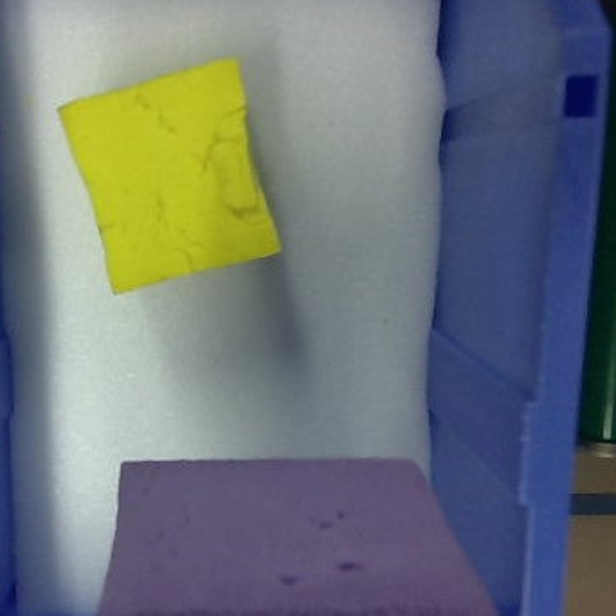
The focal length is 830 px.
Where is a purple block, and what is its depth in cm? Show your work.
Location: (298, 607)
Edge pixels: (99, 608), (492, 608)
Size in the image = 492 - 99 = 393 px
Physical size ≈ 5.5 cm
Distance = focal length × physical size / size in the image = 830 × 5.5 / 393 = 11.6 cm
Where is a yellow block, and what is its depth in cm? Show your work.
Location: (166, 172)
Edge pixels: (147, 81), (195, 273)
Size in the image = √((195 - 147)² + (273 - 81)²) = 198 px
Physical size ≈ 6.0 cm
Distance = focal length × physical size / size in the image = 830 × 6.0 / 198 = 25.2 cm
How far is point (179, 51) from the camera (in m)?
0.31
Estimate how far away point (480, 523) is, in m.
0.27
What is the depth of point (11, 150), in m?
0.32
